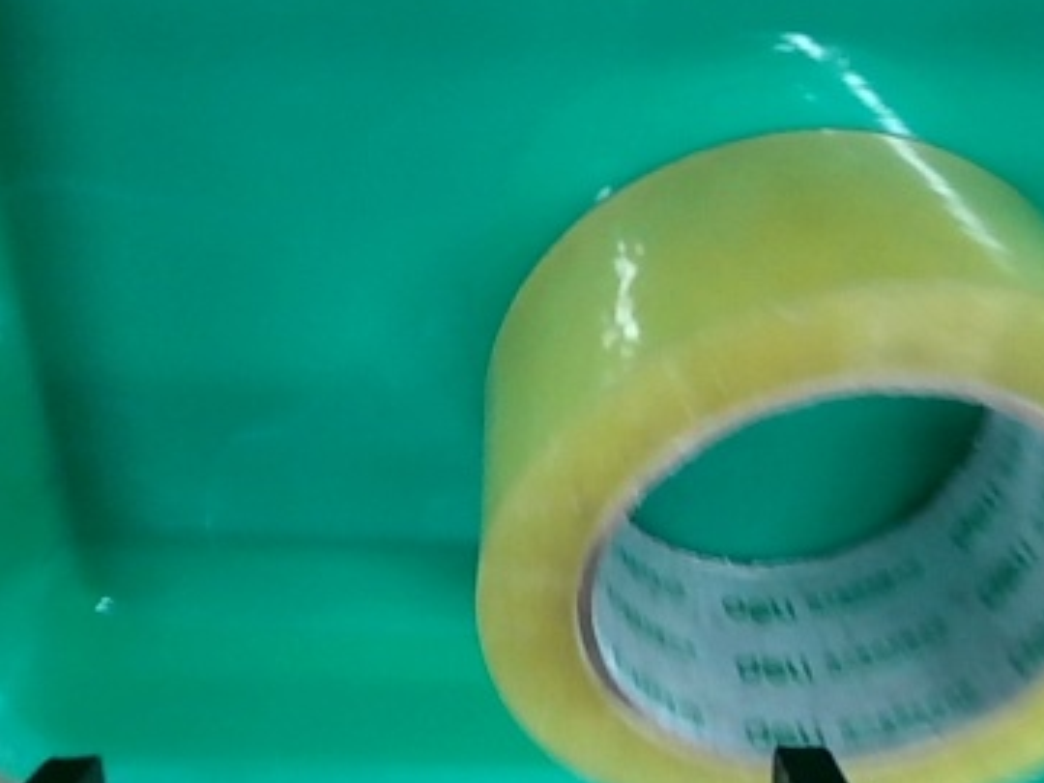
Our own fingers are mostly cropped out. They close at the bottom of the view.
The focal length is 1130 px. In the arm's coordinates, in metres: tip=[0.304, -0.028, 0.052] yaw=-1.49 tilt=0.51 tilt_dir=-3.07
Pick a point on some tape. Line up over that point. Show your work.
Tape: pixel (787, 271)
Spot straight below the gripper: (461, 498)
Gap right in the image ≈ 0.048 m
Gap up in the image ≈ 0.068 m
Image right, in the arm's axes = (cos(yaw), sin(yaw)) = (cos(-1.49), sin(-1.49)) = (0.081, -0.997)
Image up, in the arm's axes = (-sin(yaw), cos(yaw)) = (0.997, 0.081)
Move = gap right × image right + gap up × image up = 0.048 × (0.081, -0.997) + 0.068 × (0.997, 0.081) = (0.072, -0.042) m
New position = tip + move = (0.304, -0.028) + (0.072, -0.042) = (0.376, -0.070) m
Length of the move = √(0.072² + (-0.042)²) = 0.083 m
Lined up already (within 0.02 m)? 0.083 ≥ 0.02, so no
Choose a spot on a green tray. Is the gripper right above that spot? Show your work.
Green tray: pixel (155, 30)
Spot straight below the gripper: (461, 498)
Gap right in the image ≈ -0.041 m
Gap up in the image ≈ 0.092 m
Image right, in the arm's axes = (cos(yaw), sin(yaw)) = (cos(-1.49), sin(-1.49)) = (0.081, -0.997)
Image up, in the arm's axes = (-sin(yaw), cos(yaw)) = (0.997, 0.081)
Move = gap right × image right + gap up × image up = -0.041 × (0.081, -0.997) + 0.092 × (0.997, 0.081) = (0.088, 0.048) m
New position = tip + move = (0.304, -0.028) + (0.088, 0.048) = (0.392, 0.020) m
Length of the move = √(0.088² + 0.048²) = 0.100 m
Lined up (within 0.02 m)? 0.100 ≥ 0.02, so no
